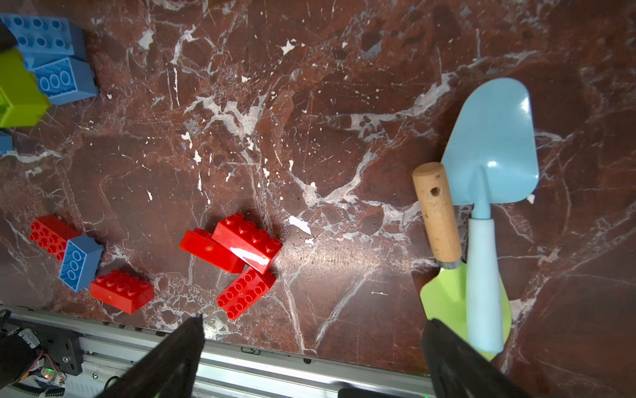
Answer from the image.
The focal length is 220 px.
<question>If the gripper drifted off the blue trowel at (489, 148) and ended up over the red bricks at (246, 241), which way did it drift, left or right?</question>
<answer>left</answer>
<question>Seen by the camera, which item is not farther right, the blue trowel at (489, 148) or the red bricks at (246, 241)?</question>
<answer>the red bricks</answer>
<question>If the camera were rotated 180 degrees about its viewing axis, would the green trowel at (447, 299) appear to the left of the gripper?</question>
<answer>yes</answer>
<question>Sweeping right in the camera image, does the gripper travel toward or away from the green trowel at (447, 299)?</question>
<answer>toward</answer>
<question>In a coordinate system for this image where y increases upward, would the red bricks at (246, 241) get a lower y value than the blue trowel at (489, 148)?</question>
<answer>yes</answer>
